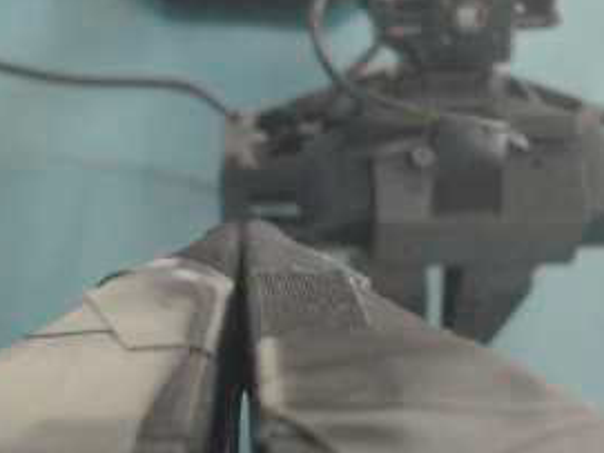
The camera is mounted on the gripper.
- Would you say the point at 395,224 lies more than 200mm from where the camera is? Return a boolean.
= true
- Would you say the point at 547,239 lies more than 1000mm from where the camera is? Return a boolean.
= false
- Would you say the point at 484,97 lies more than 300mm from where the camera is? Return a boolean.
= true
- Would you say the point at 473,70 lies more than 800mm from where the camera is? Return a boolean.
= false
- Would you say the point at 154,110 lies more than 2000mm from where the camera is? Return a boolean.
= false
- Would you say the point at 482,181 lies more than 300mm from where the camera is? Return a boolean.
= true
